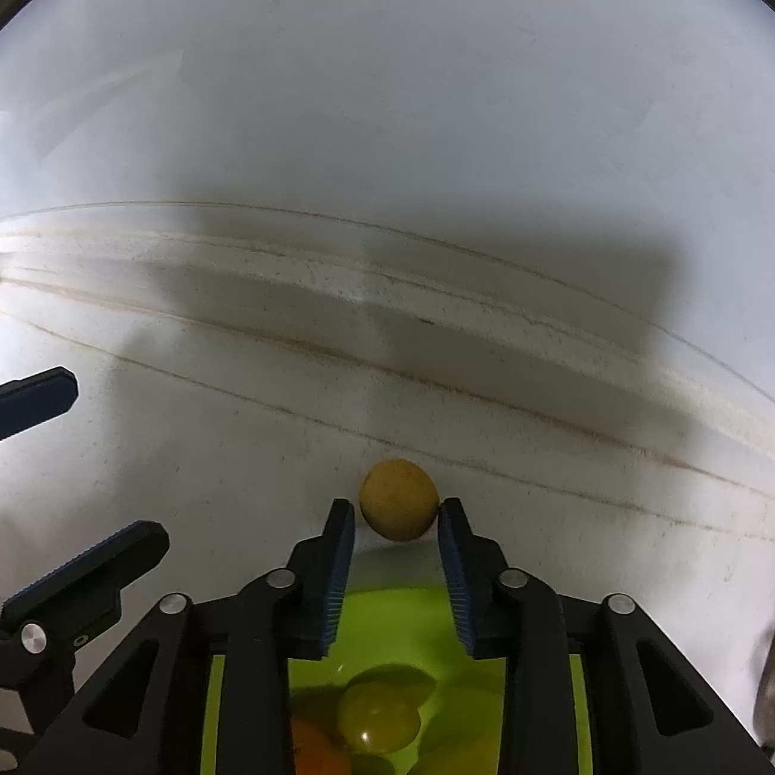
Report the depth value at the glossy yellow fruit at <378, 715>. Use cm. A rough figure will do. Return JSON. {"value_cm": 9}
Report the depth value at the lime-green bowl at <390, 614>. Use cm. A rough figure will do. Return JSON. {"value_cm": 10}
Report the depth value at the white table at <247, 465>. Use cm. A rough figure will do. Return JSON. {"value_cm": 13}
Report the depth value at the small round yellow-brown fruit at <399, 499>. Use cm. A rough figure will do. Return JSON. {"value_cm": 11}
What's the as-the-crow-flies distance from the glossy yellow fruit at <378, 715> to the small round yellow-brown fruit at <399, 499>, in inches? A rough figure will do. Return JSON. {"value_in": 3}
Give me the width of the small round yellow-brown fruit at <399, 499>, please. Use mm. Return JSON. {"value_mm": 26}
